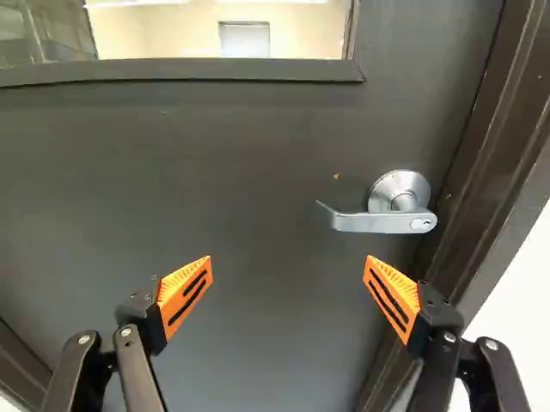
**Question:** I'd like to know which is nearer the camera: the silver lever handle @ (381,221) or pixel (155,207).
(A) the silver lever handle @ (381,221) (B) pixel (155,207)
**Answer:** A

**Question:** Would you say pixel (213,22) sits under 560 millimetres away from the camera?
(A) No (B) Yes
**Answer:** B

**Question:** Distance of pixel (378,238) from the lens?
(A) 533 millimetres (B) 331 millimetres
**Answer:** B

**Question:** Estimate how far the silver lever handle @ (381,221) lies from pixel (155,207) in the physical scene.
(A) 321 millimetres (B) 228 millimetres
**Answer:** A

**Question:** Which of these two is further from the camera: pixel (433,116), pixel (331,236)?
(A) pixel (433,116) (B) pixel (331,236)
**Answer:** B

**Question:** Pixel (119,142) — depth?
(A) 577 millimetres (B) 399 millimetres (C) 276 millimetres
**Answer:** C

